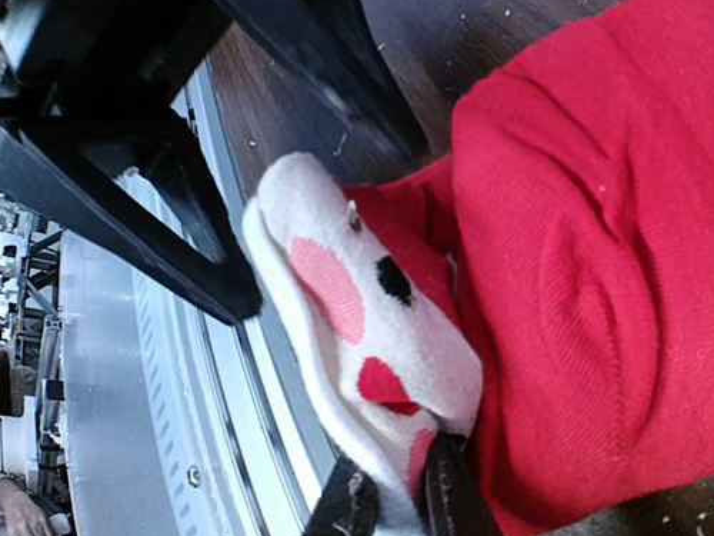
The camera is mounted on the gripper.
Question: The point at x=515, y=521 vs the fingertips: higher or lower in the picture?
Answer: lower

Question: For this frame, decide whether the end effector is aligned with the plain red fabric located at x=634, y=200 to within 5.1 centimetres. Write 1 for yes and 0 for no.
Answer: 0

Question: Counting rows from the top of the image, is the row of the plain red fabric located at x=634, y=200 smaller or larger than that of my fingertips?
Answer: smaller

